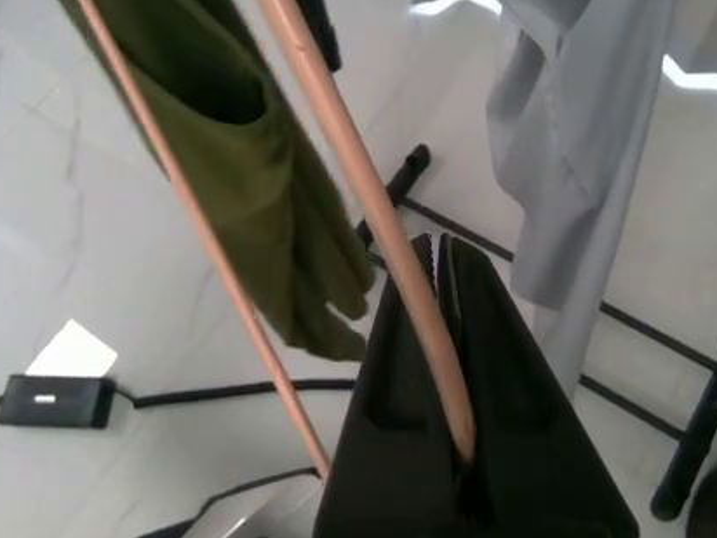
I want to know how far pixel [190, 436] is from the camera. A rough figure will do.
108 cm

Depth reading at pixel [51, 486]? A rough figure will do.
108 cm

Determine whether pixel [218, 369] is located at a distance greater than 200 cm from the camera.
no

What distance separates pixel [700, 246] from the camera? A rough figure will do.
106 cm

